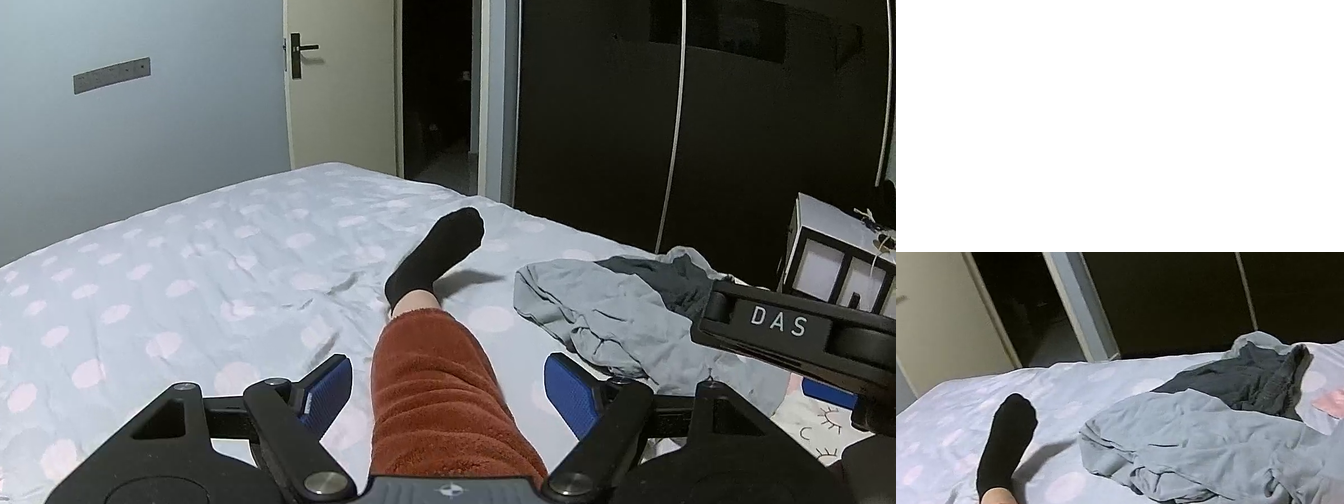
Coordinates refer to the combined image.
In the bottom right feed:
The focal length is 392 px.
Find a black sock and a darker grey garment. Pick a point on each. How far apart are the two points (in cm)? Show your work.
Black sock: at (1006, 446), depth ≈ 66.5 cm
Darker grey garment: at (1252, 379), depth ≈ 60.9 cm
Offset in the image plane ≈ 43.2 cm
Depth offset = 66.5 - 60.9 = 5.6 cm
Total distance = sqrt(offset in the image plane^2 + depth offset^2) = sqrt(43.2^2 + 5.6^2) = 43.6 cm
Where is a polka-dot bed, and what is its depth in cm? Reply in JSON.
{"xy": [1092, 488], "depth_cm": 60.2}
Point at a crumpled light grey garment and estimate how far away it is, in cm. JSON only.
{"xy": [1226, 457], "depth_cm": 51.8}
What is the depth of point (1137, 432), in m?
0.638
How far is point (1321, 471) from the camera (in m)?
0.443
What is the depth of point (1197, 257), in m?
1.612
